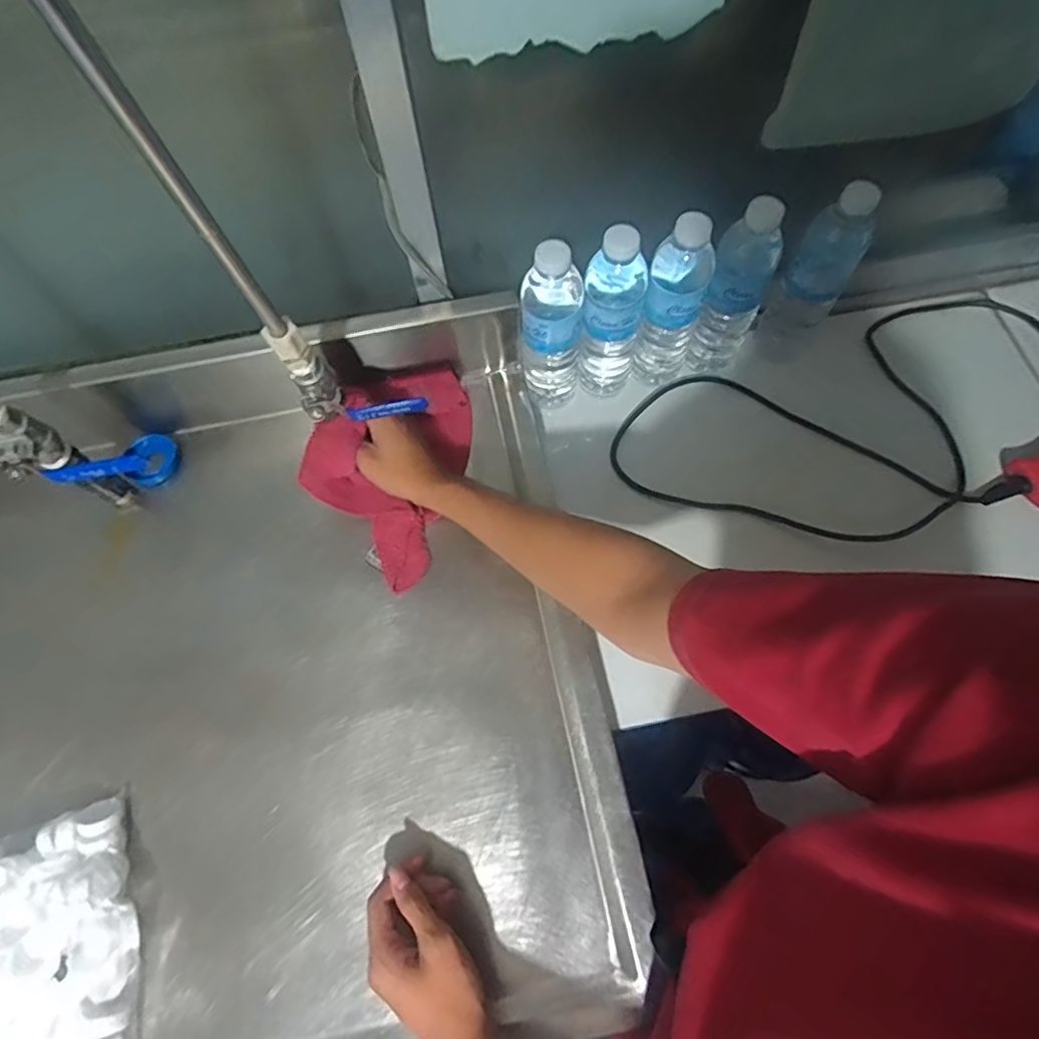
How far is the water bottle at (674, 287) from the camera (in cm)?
61.0
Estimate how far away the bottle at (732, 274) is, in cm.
61.5
